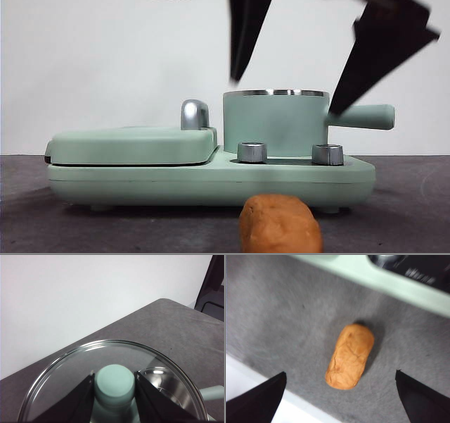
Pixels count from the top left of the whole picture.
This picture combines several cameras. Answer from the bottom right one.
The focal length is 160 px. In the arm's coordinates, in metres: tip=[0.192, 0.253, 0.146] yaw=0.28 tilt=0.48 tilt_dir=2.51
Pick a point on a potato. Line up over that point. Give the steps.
Potato: pixel (350, 356)
Spot straight below the gripper: (359, 363)
Gap right in the picture ≈ -0.011 m
Gap up in the picture ≈ 0.008 m
Picture right, in the arm's axes = (cos(yaw), sin(yaw)) = (cos(0.28), sin(0.28)) = (0.961, 0.276)
Picture up, in the arm's axes = (-sin(yaw), cos(yaw)) = (-0.276, 0.961)
Move = gap right × picture right + gap up × picture up = -0.011 × (0.961, 0.276) + 0.008 × (-0.276, 0.961) = (-0.013, 0.005) m
Goal = tip + move = (0.192, 0.253) + (-0.013, 0.005) = (0.179, 0.258) m
Distance to move = √((-0.013)² + 0.005²) = 0.014 m
Lined up already (within 0.02 m)? 0.014 < 0.02, so yes
